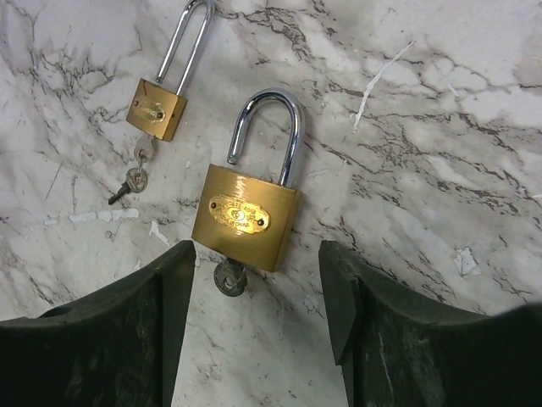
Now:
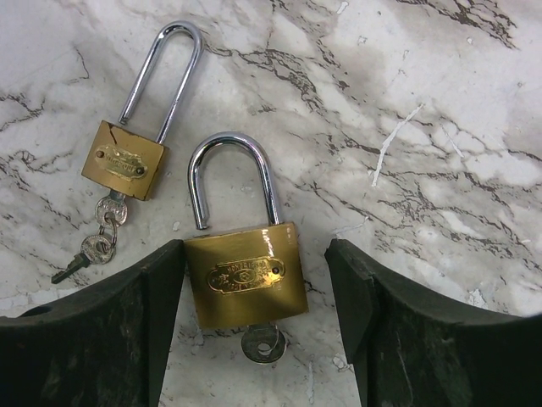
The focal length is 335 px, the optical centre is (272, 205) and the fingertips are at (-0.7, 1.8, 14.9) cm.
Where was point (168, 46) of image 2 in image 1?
[193, 17]
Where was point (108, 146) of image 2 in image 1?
[141, 96]
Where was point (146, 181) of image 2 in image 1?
[163, 124]
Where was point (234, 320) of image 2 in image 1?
[216, 246]
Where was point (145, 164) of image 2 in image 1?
[163, 110]
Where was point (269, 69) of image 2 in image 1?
[267, 25]
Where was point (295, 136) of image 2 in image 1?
[284, 83]
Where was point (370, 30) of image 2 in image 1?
out of view
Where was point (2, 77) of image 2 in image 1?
[95, 55]
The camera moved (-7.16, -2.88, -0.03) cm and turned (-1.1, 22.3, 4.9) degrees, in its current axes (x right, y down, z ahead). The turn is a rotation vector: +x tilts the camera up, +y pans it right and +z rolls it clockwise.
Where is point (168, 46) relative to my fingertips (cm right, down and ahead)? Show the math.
Same point in image 1: (193, 17)
Lens distortion: small
With the camera's turn undone = (193, 17) rotated by (1.1, -22.3, -4.9) degrees = (9, -17)
Disparity in x = 9 - 168 = -159 px
Pixels from centre = 9 - 272 = -263 px
Depth = (focal length · move right - pixels from centre · move ahead) / disparity = (335 · (-7.16) - (-263) · (-0.03)) / (-159) = (-2398.6 - 7.89) / (-159) = -2406.49 / (-159) = 15.1 cm
Right of the camera = (x - centre x) · depth / focal length = (168 - 272) · 15.1 / 335 = -4.7 cm
Down from the camera = (y - centre y) · depth / focal length = (46 - 205) · 15.1 / 335 = -7.2 cm
From the fingertips = (right, down, depth) - fingertips = (-4.7, -7.2, 15.1) - (-0.7, 1.8, 14.9) = (-4.0, -9.0, 0.2) cm
Would the fingertips close on that exact spot? no
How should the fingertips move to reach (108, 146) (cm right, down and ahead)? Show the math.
Same point in image 1: (141, 96)
Lens distortion: small
With the camera's turn undone = (141, 96) rotated by (1.1, -22.3, -4.9) degrees = (-63, 77)
Disparity in x = -63 - 108 = -171 px
Pixels from centre = -63 - 272 = -335 px
Depth = (focal length · move right - pixels from centre · move ahead) / disparity = (335 · (-7.16) - (-335) · (-0.03)) / (-171) = (-2398.6 - 10.05) / (-171) = -2408.65 / (-171) = 14.1 cm
Right of the camera = (x - centre x) · depth / focal length = (108 - 272) · 14.1 / 335 = -6.9 cm
Down from the camera = (y - centre y) · depth / focal length = (146 - 205) · 14.1 / 335 = -2.5 cm
From the fingertips = (right, down, depth) - fingertips = (-6.9, -2.5, 14.1) - (-0.7, 1.8, 14.9) = (-6.2, -4.3, -0.8) cm
Would the fingertips close on that exact spot? no
